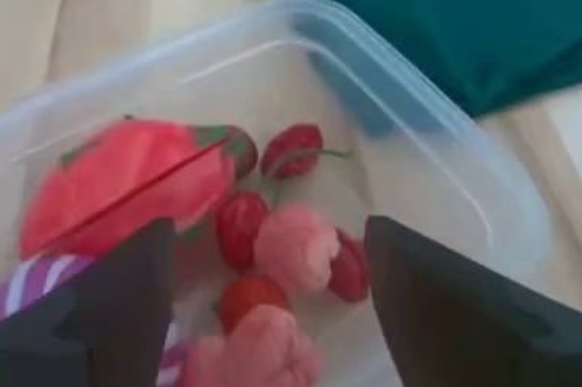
[request] Would the red strawberry at (x=241, y=213) need a longer hook than the tupperware to pull it in to the camera?
[reply] no
[request] Suppose a cable pulls the red strawberry at (x=241, y=213) and the tupperware toward the lens at the same speed. Does the tupperware arrive first?
[reply] no
